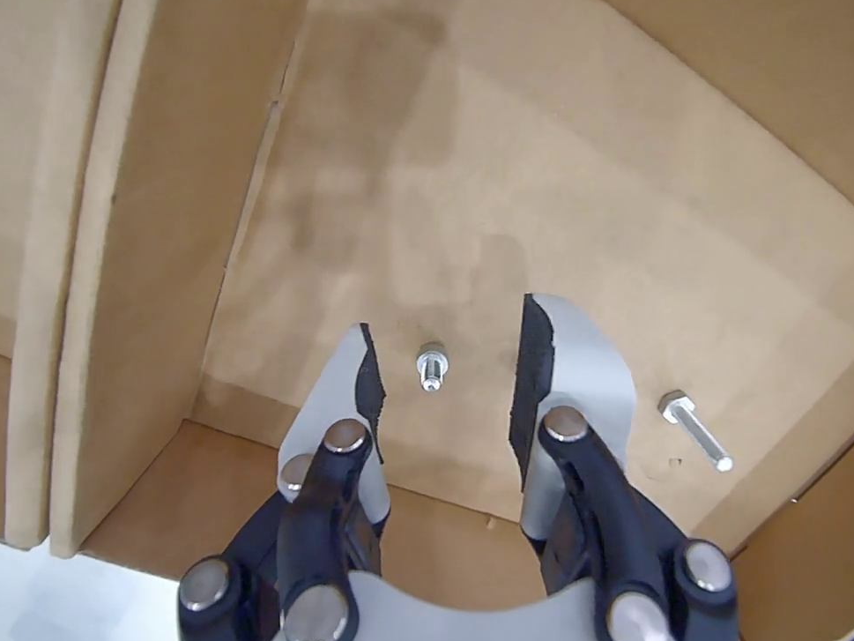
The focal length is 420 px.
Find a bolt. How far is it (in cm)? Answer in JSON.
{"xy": [674, 405], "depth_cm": 18.7}
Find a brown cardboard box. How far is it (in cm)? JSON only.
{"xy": [713, 116], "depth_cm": 14.1}
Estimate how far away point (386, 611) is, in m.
0.06
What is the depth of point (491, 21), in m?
0.12
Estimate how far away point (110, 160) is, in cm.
7.5
